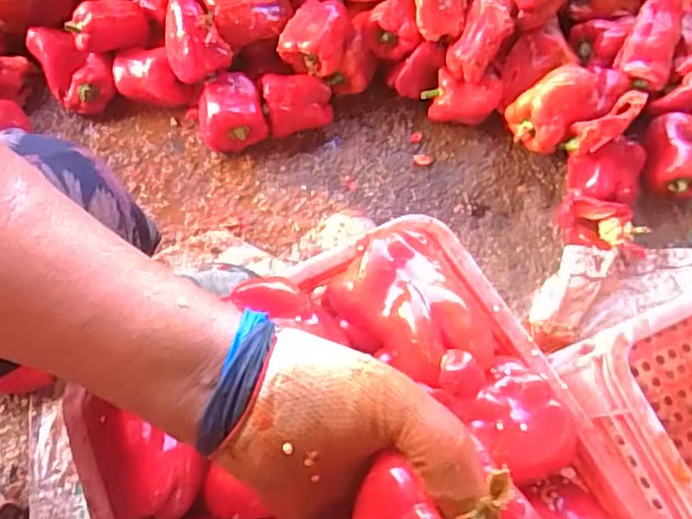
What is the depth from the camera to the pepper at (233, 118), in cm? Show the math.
Edges: (233, 72), (233, 154)
Actual size across the line of sight ~ 11.7 cm
Size in the image = 154 - 72 = 82 px
Focal length ~ 640 px
Distance = focal length * actual size / size in the image = 640 * 11.7 / 82 = 91.3 cm
